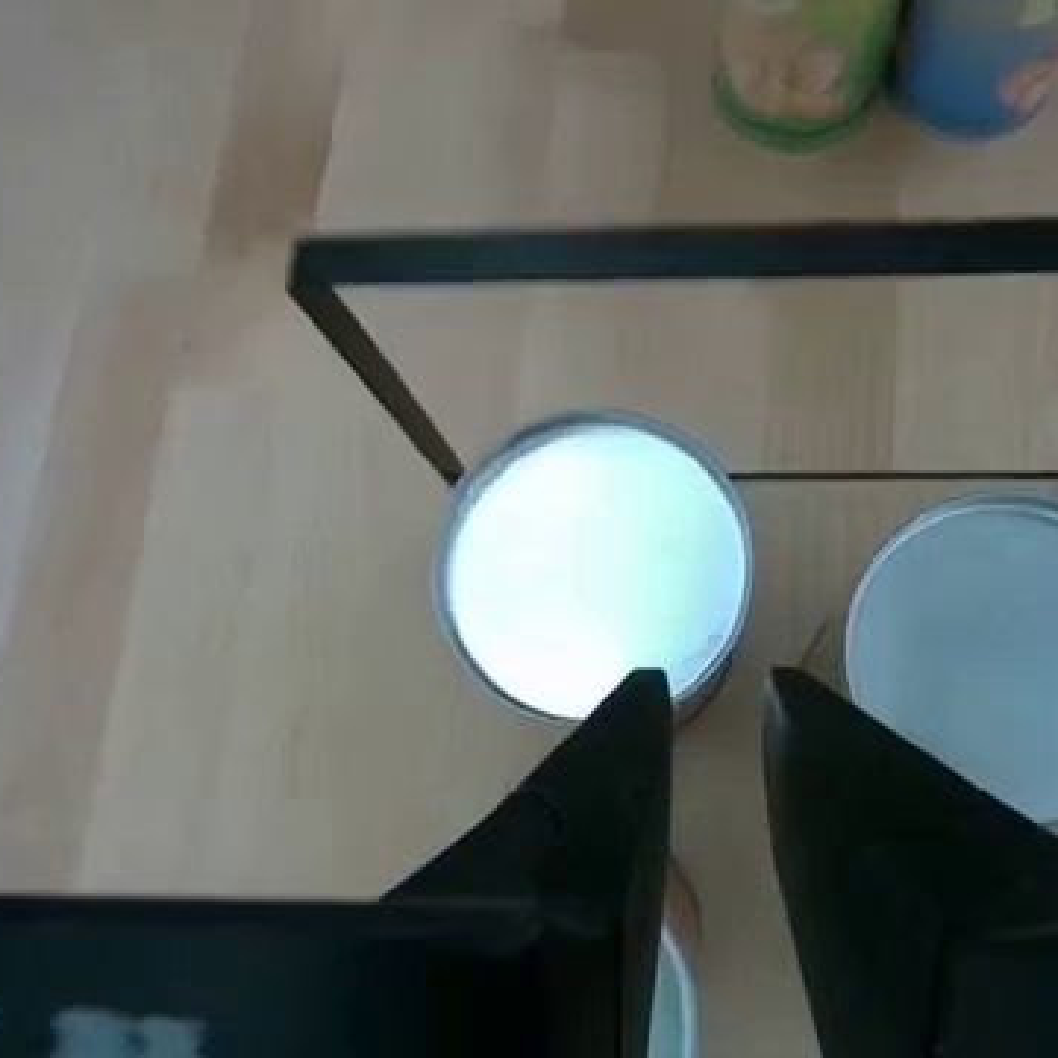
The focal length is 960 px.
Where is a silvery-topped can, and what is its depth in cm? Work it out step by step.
Location: (983, 45)
Edges: (897, 70), (1056, 70)
Size in the image = 1056 − 897 = 159 px
True size ≈ 5.6 cm
Depth = focal length × true size ÷ size in the image = 960 × 5.6 ÷ 159 = 33.8 cm
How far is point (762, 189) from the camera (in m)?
0.376
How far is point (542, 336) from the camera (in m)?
0.369
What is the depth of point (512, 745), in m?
0.332
